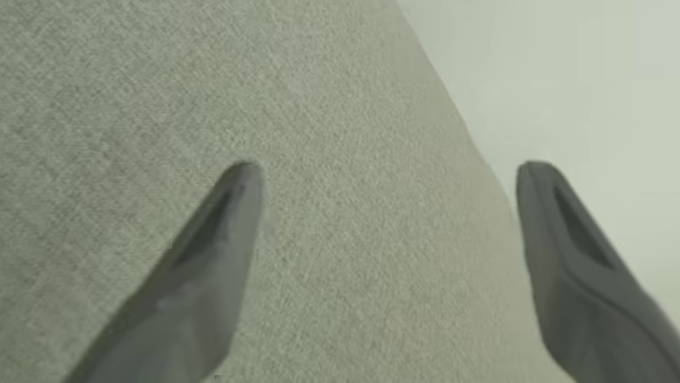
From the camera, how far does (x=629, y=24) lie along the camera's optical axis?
0.558m

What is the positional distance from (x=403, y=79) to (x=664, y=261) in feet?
1.858

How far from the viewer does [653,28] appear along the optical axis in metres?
0.556

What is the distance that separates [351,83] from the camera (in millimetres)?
280

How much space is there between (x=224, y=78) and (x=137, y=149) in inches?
1.79

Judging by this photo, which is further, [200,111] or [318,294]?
[318,294]

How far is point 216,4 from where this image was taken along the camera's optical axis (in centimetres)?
21.1

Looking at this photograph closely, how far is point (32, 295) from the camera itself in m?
0.143

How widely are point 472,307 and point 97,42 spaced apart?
23.0 centimetres

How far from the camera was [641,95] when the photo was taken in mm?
608

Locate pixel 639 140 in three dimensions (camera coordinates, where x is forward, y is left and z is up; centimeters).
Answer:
(64.6, -30.9, 5.3)

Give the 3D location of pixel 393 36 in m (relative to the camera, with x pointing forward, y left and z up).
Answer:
(0.359, -0.030, 0.089)

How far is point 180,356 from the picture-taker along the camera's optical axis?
8.1 cm

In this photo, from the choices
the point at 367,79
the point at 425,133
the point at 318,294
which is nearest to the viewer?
the point at 318,294

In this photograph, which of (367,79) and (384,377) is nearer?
(384,377)

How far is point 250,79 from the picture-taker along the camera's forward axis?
0.216 meters

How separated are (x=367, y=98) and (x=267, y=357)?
5.35 inches

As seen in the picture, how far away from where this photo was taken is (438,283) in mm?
299

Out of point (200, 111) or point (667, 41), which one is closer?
point (200, 111)

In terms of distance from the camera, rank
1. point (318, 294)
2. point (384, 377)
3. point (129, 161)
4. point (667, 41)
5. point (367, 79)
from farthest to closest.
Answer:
point (667, 41), point (367, 79), point (384, 377), point (318, 294), point (129, 161)

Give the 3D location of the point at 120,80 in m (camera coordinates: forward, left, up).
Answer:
(0.171, 0.059, 0.030)

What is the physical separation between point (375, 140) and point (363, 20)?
0.075 metres

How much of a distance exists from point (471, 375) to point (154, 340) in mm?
252
